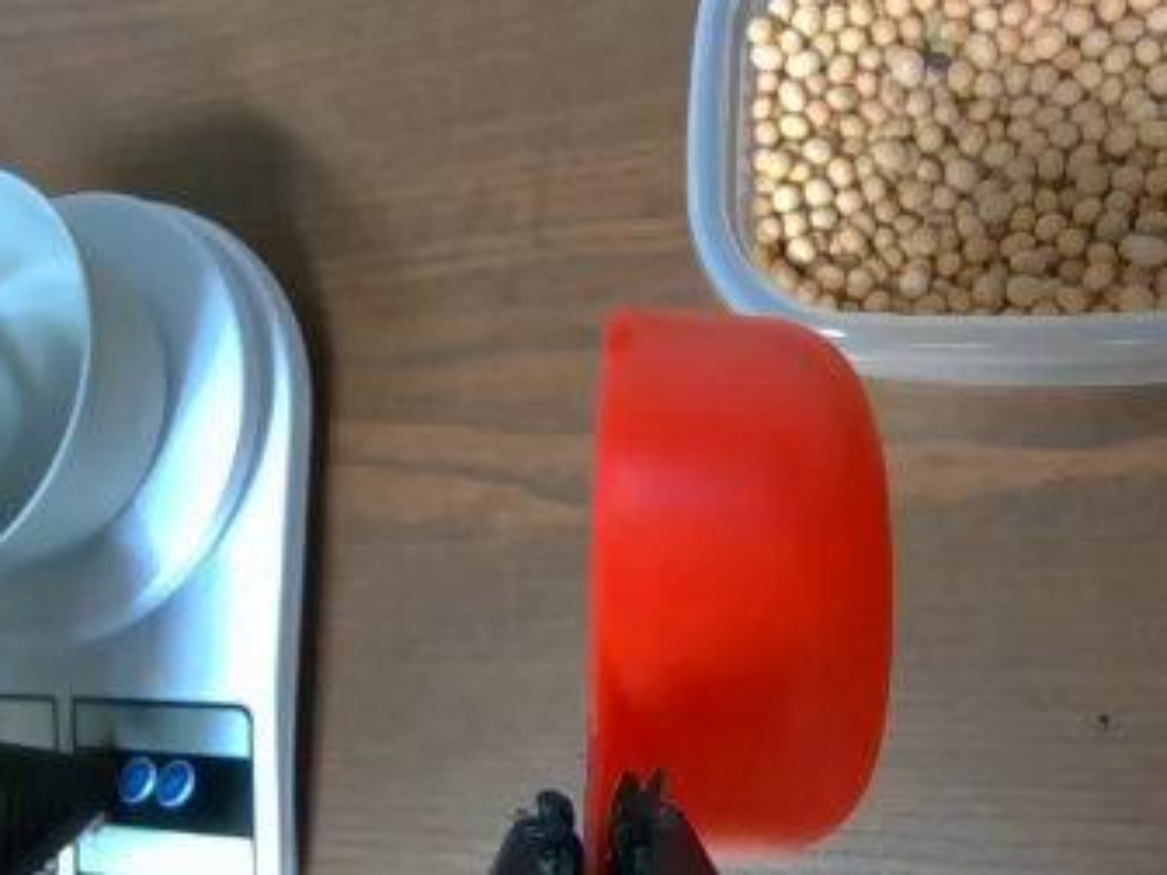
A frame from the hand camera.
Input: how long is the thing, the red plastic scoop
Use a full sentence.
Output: The physical length of the red plastic scoop comes to roughly 2.2 in.
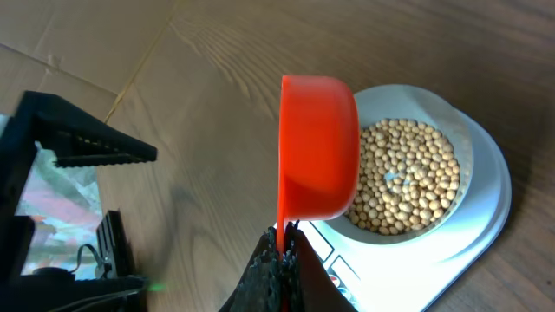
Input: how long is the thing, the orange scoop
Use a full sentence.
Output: The physical length of the orange scoop comes to roughly 2.2 in.
